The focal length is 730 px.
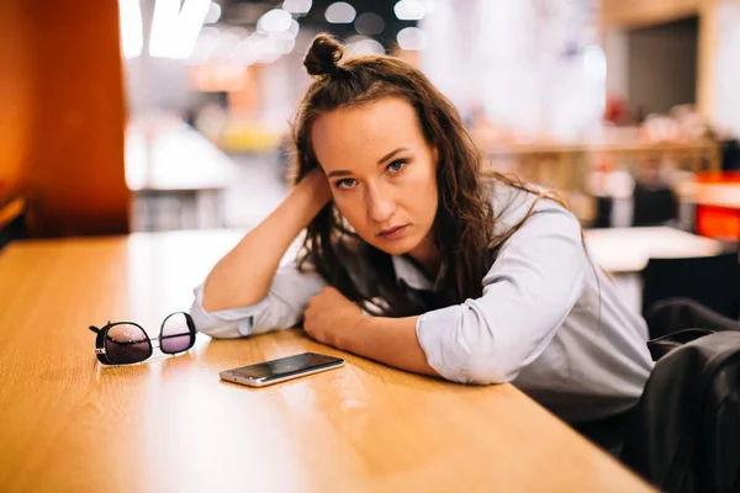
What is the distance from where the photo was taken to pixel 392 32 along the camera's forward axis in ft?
56.4

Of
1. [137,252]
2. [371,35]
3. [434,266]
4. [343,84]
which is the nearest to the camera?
[343,84]

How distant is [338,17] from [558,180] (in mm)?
10368

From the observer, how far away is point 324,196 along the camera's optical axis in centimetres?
166

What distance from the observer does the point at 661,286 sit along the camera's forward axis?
2404 mm

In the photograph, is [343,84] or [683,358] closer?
[683,358]

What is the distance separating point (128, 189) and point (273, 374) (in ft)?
7.96

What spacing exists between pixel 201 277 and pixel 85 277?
1.16 feet

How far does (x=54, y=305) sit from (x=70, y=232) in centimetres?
157

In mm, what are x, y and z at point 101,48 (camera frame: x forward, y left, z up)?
(3125, 1152, 850)

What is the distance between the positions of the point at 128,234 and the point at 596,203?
13.6 ft

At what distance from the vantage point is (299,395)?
1.09 metres

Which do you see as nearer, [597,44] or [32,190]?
[32,190]

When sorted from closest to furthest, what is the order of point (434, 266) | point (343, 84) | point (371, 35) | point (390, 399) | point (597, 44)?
point (390, 399) → point (343, 84) → point (434, 266) → point (597, 44) → point (371, 35)

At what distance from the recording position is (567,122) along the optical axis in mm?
10320

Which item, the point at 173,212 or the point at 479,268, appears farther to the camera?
the point at 173,212

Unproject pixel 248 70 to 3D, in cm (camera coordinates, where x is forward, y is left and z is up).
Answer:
(2195, 367, 530)

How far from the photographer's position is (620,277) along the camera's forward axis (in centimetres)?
333

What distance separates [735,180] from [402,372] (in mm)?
4875

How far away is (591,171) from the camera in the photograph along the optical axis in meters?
7.96

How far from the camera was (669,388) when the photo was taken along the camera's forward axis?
1.12m

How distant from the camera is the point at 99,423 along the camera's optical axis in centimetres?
101

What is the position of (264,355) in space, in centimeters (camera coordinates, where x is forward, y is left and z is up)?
(136, 20, -20)
